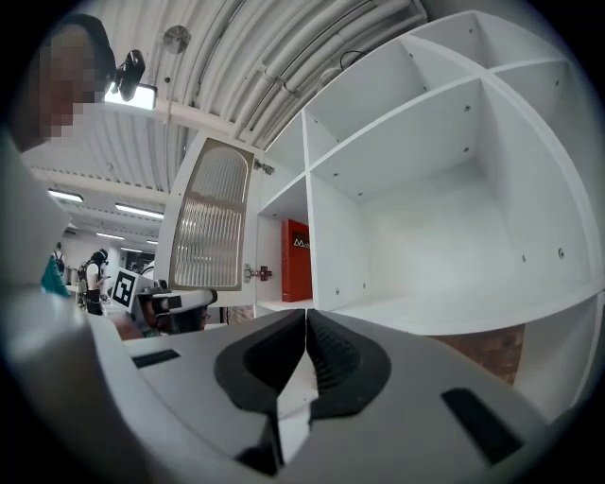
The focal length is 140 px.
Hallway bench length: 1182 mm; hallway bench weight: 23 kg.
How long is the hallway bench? The hallway bench is 1182 mm long.
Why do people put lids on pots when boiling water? A lid traps heat, so the water boils faster.
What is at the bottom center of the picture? A gripper with black jaws
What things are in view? A white shelf unit, an open cabinet door with a ribbed panel, a red book-like object, a black-tipped gripper, ceiling pipes, lights and people.
How far from the camera would you say the book seen at <296, 259> is? ~43.4 cm
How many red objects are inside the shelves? One
